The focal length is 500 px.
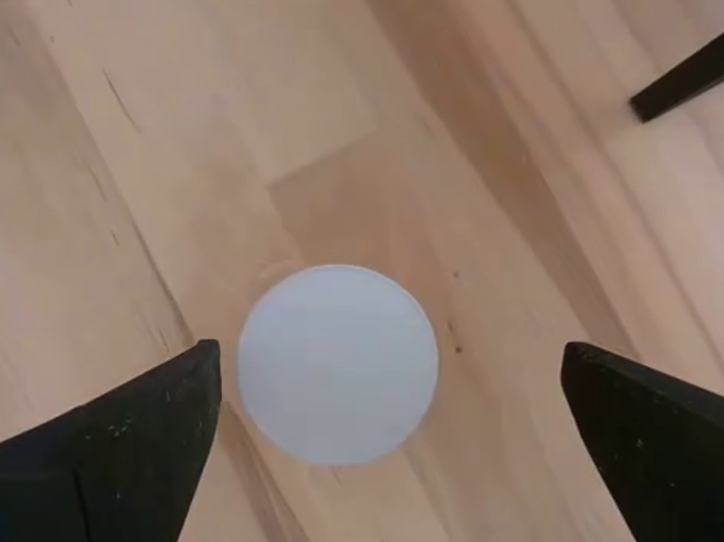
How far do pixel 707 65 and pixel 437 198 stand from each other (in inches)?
3.81

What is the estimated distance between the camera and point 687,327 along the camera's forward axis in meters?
0.193

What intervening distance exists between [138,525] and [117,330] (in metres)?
0.115

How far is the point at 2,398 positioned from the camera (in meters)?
0.168

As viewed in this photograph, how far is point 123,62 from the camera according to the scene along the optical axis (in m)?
0.179

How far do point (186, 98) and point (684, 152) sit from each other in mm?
191

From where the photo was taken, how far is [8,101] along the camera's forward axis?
0.175m

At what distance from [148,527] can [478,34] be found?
0.627 ft

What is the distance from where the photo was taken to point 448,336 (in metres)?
0.183

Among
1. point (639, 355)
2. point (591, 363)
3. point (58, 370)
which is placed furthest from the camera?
point (639, 355)

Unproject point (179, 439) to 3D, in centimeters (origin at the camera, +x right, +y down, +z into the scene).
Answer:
(-3.1, 2.8, 8.3)

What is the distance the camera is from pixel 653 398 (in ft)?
0.261

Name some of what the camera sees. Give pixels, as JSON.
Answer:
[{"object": "white cap", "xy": [337, 364]}]

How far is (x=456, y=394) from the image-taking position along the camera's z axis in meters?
0.182

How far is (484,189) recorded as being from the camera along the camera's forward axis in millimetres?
188

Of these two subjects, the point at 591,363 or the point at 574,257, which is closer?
the point at 591,363

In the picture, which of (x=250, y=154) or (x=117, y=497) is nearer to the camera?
(x=117, y=497)

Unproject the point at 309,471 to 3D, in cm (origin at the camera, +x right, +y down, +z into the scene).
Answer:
(-1.8, 7.0, 17.5)
